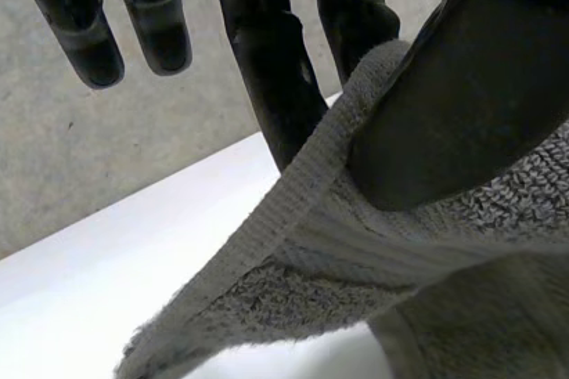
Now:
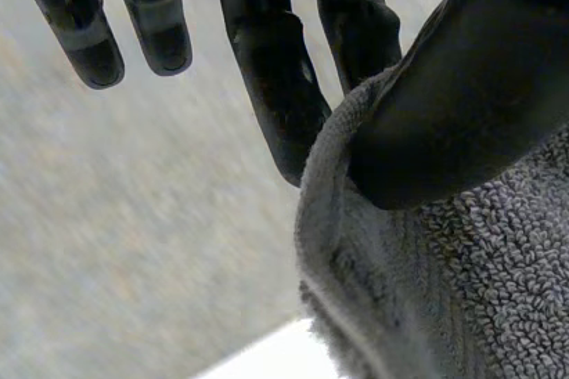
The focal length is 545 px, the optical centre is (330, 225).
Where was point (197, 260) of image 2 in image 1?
[45, 100]
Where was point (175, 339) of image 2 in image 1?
[21, 191]
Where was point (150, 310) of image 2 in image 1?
out of view
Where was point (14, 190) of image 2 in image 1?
out of view
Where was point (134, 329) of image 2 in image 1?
out of view
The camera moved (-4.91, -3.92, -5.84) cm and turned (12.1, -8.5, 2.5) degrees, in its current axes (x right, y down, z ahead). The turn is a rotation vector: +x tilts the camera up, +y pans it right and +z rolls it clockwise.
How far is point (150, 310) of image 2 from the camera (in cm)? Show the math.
Match in image 1: out of view, so can't triangulate
Depth ≈ 67.1 cm
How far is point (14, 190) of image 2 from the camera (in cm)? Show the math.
Match in image 1: out of view, so can't triangulate
Depth ≈ 60.9 cm
